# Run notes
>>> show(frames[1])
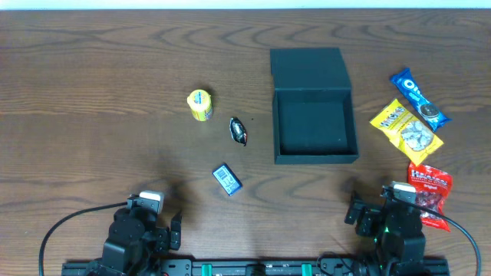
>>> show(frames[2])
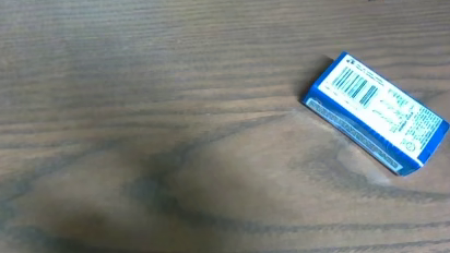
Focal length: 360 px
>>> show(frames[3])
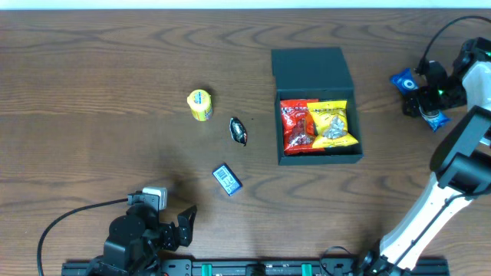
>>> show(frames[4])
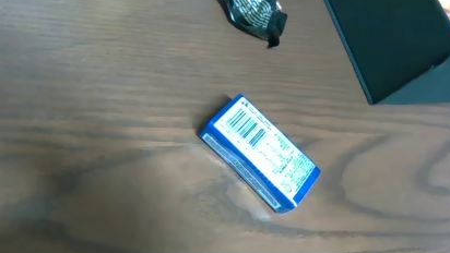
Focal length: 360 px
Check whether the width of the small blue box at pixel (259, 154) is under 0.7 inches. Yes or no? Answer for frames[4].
No
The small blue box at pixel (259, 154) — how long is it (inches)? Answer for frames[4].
Roughly 3.0 inches
